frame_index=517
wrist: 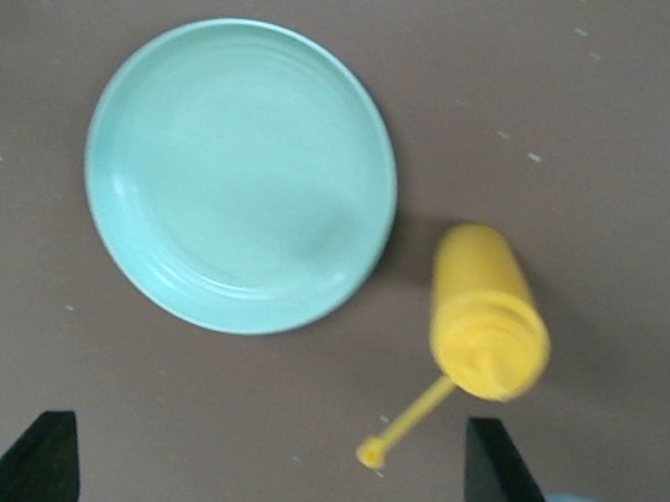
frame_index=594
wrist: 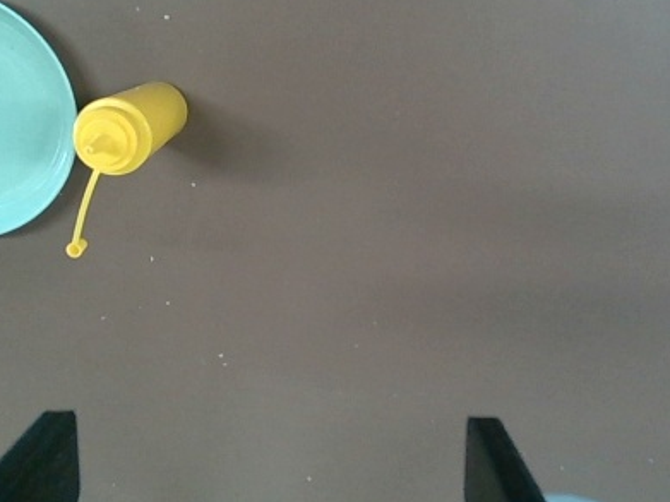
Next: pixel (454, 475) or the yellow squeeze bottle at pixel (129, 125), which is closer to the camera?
the yellow squeeze bottle at pixel (129, 125)
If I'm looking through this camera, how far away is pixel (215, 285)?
around 22.7 in
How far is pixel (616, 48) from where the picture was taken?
around 20.4 in
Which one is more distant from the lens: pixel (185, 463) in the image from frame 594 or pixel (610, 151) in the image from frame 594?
pixel (185, 463) in the image from frame 594
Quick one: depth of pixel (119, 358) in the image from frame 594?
around 23.6 in
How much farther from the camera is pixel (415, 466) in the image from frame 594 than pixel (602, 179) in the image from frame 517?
9.8 in
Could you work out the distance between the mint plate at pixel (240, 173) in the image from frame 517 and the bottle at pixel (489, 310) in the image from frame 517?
around 8.1 in
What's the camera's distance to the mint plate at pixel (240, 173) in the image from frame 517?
around 16.8 in
